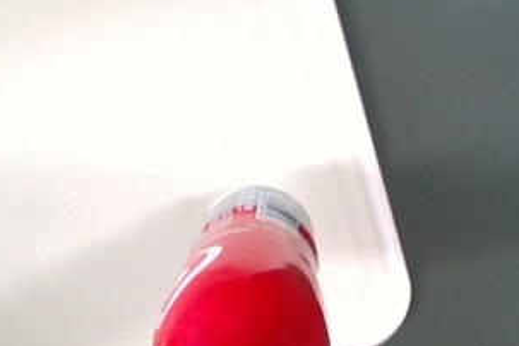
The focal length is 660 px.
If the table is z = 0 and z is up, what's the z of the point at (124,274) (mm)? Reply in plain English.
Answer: Its height is 0 mm.
